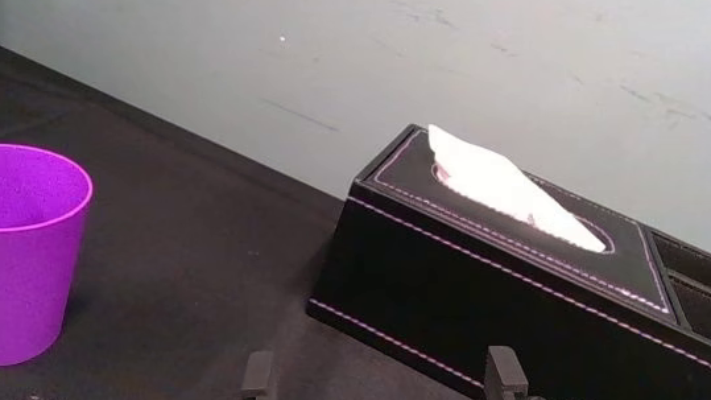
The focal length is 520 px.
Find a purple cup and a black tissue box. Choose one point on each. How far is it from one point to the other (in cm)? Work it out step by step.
Purple cup: pixel (3, 251), depth: about 18.5 cm
Black tissue box: pixel (501, 277), depth: about 26.0 cm
Gap across the image: about 20.2 cm
Depth gap = 26.0 - 18.5 = 7.5 cm
Straight-line distance = sqrt(gap across the image^2 + depth gap^2) = sqrt(20.2^2 + 7.5^2) = 21.5 cm
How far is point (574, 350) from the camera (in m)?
0.261
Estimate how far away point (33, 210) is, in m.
0.238
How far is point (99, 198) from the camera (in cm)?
34.7
